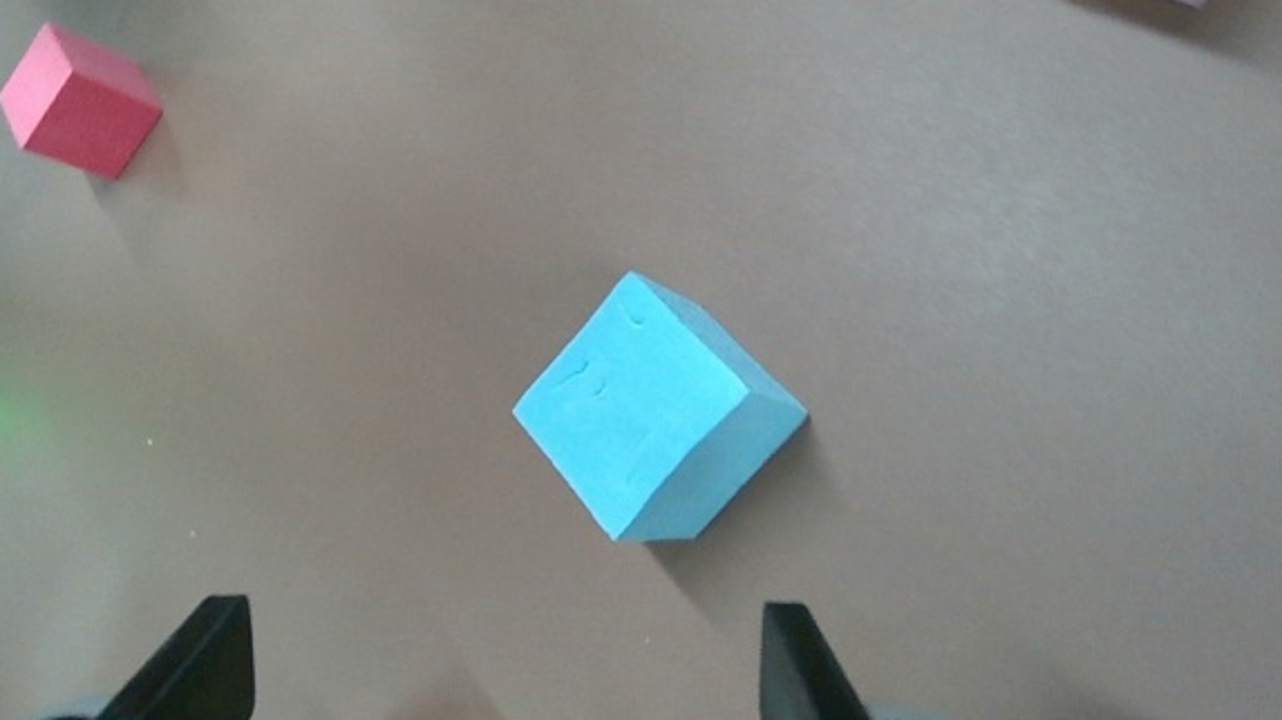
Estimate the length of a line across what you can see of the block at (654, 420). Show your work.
True span: about 7.7 cm
Edge pixels: (571, 342), (733, 494)
Apparent span = sqrt((733 - 571)^2 + (494 - 342)^2) = 222 px
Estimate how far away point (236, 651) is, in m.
0.144
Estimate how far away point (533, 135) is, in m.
0.388
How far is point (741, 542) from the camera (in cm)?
30.2
